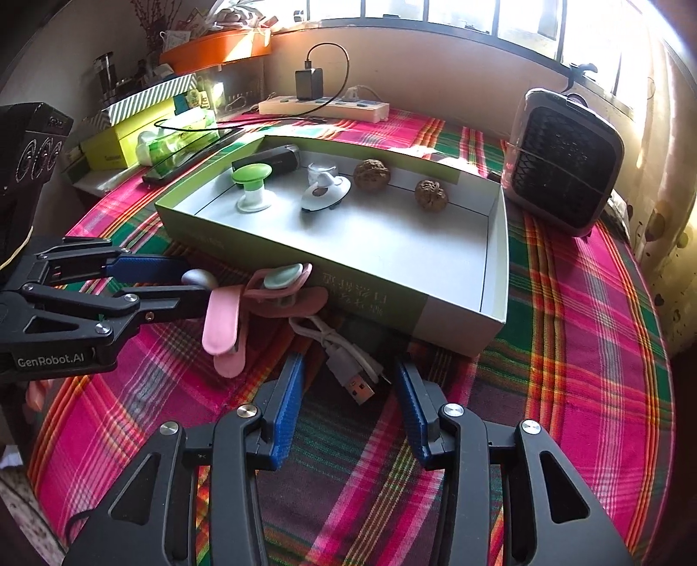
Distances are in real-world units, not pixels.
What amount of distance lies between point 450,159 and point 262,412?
0.328m

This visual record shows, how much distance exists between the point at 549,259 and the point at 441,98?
1.408ft

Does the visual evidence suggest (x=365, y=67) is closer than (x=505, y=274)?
No

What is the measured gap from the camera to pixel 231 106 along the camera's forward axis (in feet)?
1.541

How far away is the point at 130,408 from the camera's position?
0.103 meters

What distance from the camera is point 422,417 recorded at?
7.4 cm

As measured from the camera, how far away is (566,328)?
0.138m

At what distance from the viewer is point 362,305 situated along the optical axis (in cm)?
13.4

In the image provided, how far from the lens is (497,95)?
352 mm

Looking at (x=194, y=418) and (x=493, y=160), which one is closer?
(x=194, y=418)

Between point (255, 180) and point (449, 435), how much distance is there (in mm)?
199

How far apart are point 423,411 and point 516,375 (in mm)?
84

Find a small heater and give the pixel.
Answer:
(566, 165)

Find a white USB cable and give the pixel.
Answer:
(343, 361)

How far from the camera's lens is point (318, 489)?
9.1 cm

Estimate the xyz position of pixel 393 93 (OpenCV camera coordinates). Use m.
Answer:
(0.098, -0.418, 0.447)

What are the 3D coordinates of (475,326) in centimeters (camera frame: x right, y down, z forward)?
(5.8, 1.5, 10.9)

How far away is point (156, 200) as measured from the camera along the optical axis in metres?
0.235

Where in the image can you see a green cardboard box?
(379, 278)

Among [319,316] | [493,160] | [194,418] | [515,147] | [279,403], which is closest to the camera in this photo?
[279,403]
